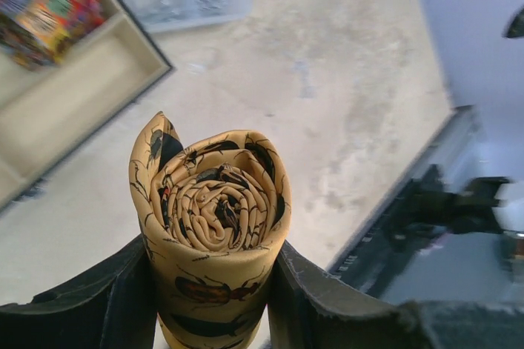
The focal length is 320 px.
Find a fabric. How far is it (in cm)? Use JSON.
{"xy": [210, 188], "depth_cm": 12.5}
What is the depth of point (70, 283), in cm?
8.3
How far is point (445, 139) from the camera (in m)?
0.662
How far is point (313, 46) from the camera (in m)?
0.470
